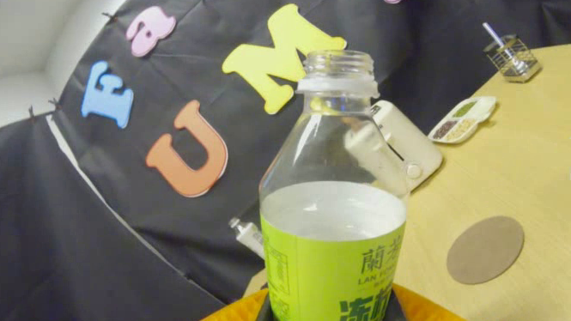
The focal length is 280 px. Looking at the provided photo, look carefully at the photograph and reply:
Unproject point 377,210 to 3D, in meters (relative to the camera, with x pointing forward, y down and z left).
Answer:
(0.089, 0.020, -0.031)

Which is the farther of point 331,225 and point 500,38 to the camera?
point 500,38

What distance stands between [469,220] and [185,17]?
1015mm

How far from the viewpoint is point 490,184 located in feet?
0.988

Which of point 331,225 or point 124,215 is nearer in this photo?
point 331,225

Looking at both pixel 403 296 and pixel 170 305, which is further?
pixel 170 305

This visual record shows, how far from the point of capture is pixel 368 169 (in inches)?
3.69

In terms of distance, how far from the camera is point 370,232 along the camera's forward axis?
87 mm

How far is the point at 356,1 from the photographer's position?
0.683 metres

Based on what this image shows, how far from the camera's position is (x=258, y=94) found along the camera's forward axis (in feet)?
2.686

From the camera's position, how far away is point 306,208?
9.2 cm

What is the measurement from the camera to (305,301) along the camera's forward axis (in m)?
0.095

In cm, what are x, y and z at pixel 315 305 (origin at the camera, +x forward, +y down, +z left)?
(9.3, 6.5, -1.0)

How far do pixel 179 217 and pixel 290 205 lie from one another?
889 mm

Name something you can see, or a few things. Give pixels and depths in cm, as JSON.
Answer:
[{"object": "clamped uncapped bottle", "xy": [332, 225], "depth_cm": 8.8}]

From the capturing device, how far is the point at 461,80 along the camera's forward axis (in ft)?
2.183

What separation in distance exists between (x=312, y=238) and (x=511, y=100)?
61.0 centimetres

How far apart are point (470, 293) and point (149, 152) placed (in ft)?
3.212
